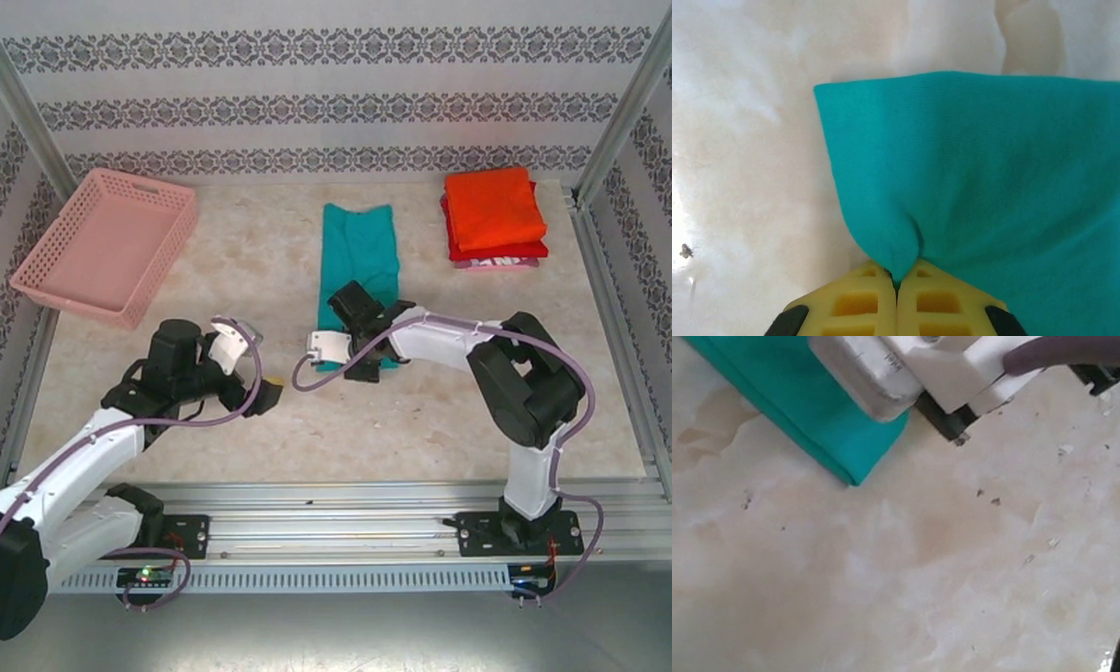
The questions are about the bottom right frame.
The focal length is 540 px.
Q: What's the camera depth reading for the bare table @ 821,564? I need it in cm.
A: The bare table @ 821,564 lies at roughly 23 cm from the camera.
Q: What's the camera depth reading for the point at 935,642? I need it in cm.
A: The point at 935,642 lies at roughly 23 cm from the camera.
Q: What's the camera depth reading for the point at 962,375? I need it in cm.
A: The point at 962,375 lies at roughly 14 cm from the camera.
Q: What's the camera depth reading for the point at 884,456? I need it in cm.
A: The point at 884,456 lies at roughly 26 cm from the camera.
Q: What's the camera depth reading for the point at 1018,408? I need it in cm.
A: The point at 1018,408 lies at roughly 29 cm from the camera.
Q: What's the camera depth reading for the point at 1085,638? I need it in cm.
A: The point at 1085,638 lies at roughly 24 cm from the camera.
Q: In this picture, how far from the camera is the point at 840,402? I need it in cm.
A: The photo places the point at 840,402 at a depth of 26 cm.
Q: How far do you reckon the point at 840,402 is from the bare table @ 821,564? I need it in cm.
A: Measured point to point, the point at 840,402 and the bare table @ 821,564 are 8 cm apart.
